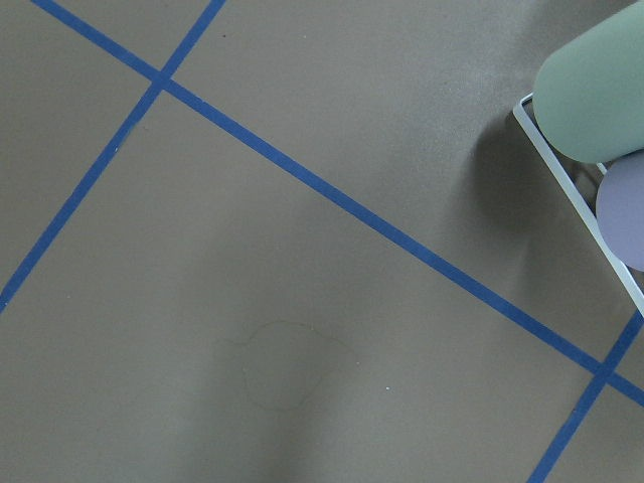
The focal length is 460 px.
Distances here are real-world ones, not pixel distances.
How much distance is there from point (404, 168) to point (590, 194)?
13.8cm

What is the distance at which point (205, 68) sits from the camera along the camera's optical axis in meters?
0.362

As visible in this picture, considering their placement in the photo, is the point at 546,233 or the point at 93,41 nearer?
the point at 546,233

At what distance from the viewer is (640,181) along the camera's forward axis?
25.9 centimetres

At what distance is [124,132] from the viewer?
360 millimetres

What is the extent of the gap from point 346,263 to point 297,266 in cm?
3.7

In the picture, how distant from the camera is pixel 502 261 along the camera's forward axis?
344 millimetres

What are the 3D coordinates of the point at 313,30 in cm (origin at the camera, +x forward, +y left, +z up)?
(36.2, 0.7, 16.3)

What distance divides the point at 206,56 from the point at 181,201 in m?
0.116

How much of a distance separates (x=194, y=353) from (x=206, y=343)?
0.46 inches

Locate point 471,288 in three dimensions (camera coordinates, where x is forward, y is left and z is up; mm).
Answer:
(343, -110, -36)

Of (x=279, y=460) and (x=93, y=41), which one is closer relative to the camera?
(x=279, y=460)

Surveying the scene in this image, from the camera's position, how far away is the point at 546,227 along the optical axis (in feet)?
1.130

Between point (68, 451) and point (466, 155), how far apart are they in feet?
1.212

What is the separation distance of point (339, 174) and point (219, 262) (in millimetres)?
112

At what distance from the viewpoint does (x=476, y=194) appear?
0.348 metres

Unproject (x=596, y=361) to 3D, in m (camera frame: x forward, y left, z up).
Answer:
(0.336, -0.199, -0.089)

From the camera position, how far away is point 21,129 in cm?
36.3

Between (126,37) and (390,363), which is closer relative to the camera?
(390,363)

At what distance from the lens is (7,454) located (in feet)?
1.127

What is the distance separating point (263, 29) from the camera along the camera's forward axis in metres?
0.363
